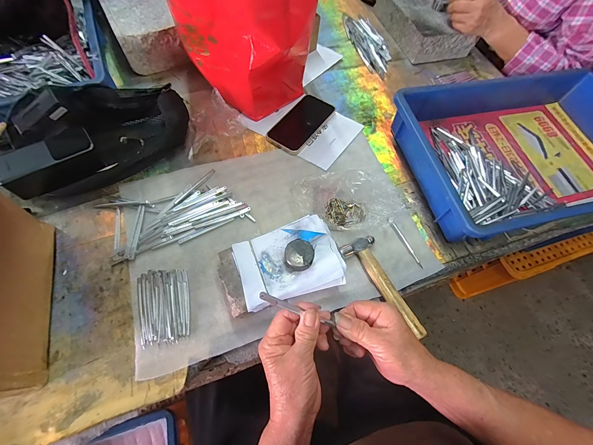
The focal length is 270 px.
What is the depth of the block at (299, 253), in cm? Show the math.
Edge pixels: (299, 238), (299, 271)
True size across the line of sight: about 4.4 cm
Size in pixels = 271 - 238 = 33 px
Depth = focal length * true size / size in pixels = 270 * 4.4 / 33 = 36.0 cm
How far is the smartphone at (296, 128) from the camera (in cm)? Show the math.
Edge pixels: (278, 147), (324, 101)
True size across the line of sight: about 12.8 cm
Size in pixels = sqrt((324 - 278)^2 + (147 - 101)^2) = 65 px
Depth = focal length * true size / size in pixels = 270 * 12.8 / 65 = 53.2 cm
